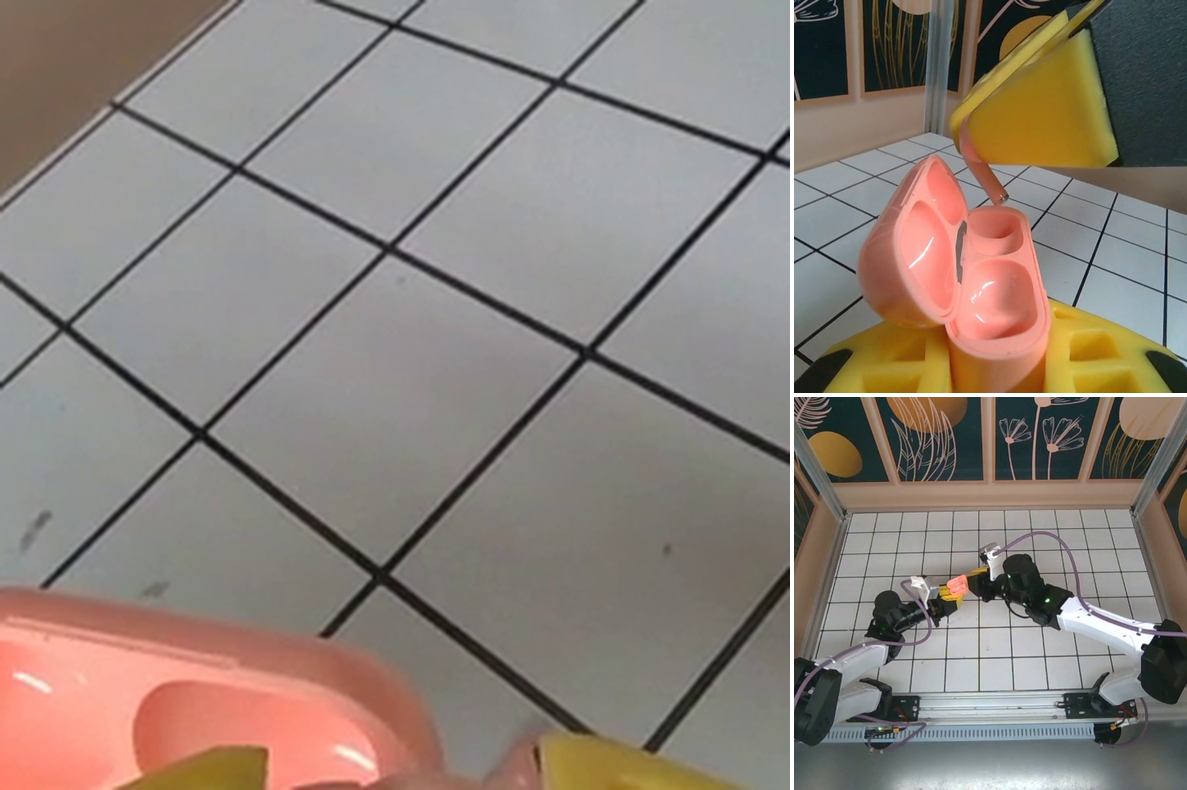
(1) Let me know the depth of the point at x=499, y=574. I need it in mm.
Solution: around 384 mm
(2) Is the point at x=105, y=642 more than 200 mm from where the picture was taken? (yes/no)
Solution: no
(3) In this picture, how far from the camera is the point at x=571, y=169 (mm)?
Solution: around 478 mm
(4) Pick the nearer of the point at x=250, y=389 and the point at x=711, y=497.
Solution: the point at x=711, y=497
(5) Give me the depth of the point at x=112, y=558. I need it in mm.
Solution: around 439 mm
(6) For this image, determine the depth of the point at x=432, y=432. I need it in mm.
Solution: around 425 mm
